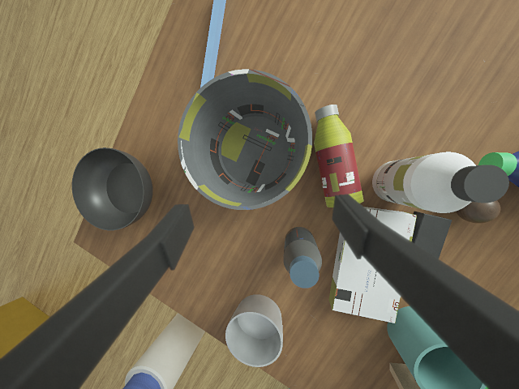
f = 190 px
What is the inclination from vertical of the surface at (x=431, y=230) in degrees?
90°
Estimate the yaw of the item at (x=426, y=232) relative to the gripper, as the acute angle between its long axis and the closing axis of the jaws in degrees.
74°
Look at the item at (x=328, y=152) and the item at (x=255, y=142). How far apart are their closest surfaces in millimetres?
20 mm
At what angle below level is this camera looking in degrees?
80°
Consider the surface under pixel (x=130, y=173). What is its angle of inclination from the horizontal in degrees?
0°
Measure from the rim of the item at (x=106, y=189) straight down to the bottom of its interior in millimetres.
42 mm
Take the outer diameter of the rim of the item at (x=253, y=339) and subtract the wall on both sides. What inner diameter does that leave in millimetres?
81 mm
